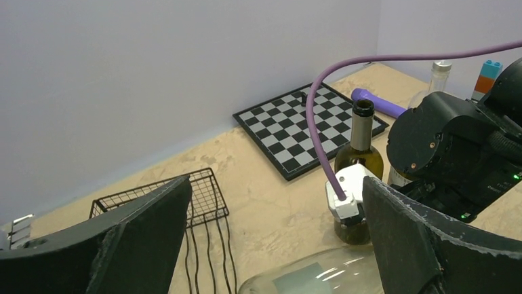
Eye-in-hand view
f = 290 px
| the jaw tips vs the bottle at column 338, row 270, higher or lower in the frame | higher |
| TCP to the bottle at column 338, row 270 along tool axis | 7.7 centimetres |
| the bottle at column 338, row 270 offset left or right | 8.9 centimetres right |
